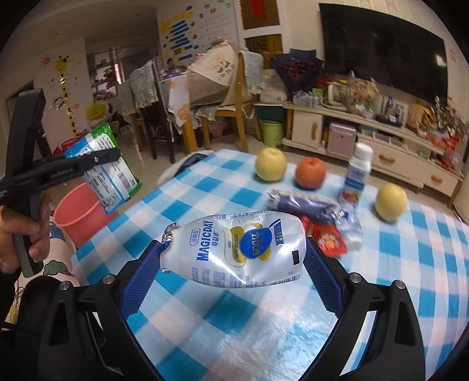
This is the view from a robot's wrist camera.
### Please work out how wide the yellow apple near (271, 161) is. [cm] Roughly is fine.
It measures about 7 cm.

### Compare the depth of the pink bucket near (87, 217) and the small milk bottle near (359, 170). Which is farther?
The pink bucket is the more distant one.

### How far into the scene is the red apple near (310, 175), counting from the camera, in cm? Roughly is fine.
Depth: 37 cm.

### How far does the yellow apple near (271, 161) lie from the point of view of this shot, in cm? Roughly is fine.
That's 40 cm.

